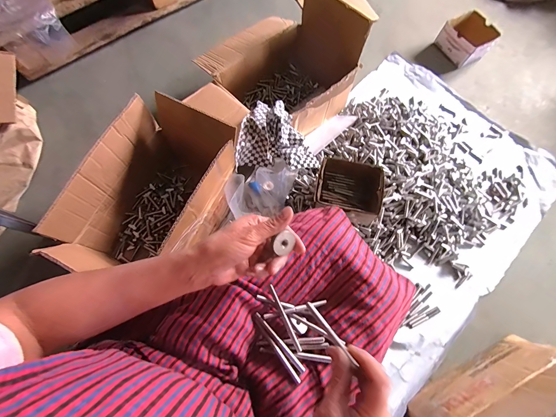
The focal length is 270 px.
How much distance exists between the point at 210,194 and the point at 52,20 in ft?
2.592

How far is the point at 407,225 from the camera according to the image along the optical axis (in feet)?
2.538

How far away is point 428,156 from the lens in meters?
0.836

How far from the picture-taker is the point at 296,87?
3.010 feet

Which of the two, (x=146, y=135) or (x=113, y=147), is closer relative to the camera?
(x=113, y=147)

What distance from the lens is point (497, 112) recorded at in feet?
3.248

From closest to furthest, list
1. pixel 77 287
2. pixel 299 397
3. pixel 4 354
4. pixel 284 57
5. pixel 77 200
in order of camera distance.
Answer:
1. pixel 4 354
2. pixel 77 287
3. pixel 299 397
4. pixel 77 200
5. pixel 284 57

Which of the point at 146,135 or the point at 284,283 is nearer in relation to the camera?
the point at 284,283

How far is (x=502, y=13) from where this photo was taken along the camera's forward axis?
1.159 m

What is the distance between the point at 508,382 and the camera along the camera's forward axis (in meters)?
0.566

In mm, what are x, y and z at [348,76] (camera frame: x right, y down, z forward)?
(195, -366, 770)

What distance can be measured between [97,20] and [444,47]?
4.101 feet

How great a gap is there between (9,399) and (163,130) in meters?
0.631

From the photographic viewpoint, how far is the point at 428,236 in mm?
792

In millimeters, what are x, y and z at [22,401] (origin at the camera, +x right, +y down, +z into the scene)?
(-165, 125, 173)

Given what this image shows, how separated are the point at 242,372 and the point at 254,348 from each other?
34 millimetres

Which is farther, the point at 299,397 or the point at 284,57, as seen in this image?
the point at 284,57

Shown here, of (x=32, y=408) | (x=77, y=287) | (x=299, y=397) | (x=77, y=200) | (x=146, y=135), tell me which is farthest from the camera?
(x=146, y=135)

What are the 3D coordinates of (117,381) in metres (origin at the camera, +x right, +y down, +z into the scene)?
(-0.129, 0.140, 0.217)

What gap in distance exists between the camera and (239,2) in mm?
1119

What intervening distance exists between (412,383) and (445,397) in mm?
96

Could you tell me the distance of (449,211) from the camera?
31.02 inches

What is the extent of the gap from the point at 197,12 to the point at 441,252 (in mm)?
1206
